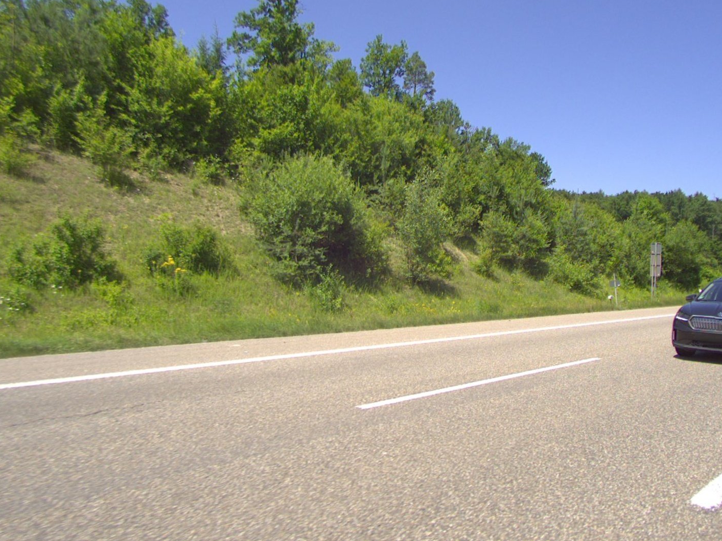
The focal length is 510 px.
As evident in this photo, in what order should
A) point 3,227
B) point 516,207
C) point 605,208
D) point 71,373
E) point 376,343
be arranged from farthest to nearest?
1. point 605,208
2. point 516,207
3. point 3,227
4. point 376,343
5. point 71,373

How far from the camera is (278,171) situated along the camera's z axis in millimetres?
21150

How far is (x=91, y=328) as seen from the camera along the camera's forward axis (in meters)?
11.3

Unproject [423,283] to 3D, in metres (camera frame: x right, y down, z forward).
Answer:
(2.97, 0.60, 23.90)

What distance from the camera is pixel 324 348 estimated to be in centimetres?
1057

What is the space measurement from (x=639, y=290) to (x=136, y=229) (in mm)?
32111

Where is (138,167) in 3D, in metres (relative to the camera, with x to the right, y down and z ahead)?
(-9.82, -4.38, 22.52)

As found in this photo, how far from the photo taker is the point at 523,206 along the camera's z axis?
35988 millimetres

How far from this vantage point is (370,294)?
68.7 feet

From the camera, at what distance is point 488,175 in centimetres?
3578

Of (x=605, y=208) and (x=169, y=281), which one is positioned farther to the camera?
(x=605, y=208)

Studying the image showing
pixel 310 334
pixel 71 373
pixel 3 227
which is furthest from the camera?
pixel 3 227

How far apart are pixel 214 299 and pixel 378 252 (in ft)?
26.5

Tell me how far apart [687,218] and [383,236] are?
3799 centimetres

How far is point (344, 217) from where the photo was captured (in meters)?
21.2

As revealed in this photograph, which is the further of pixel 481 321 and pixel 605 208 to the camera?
pixel 605 208

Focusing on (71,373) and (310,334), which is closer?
(71,373)

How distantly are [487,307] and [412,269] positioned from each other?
4.69m

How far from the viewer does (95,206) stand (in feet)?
60.8

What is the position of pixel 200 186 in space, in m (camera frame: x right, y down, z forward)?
(-7.37, -3.74, 23.44)

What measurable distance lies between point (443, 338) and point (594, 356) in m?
3.72

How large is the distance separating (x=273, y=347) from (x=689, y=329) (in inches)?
328

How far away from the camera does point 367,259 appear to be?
23.9m
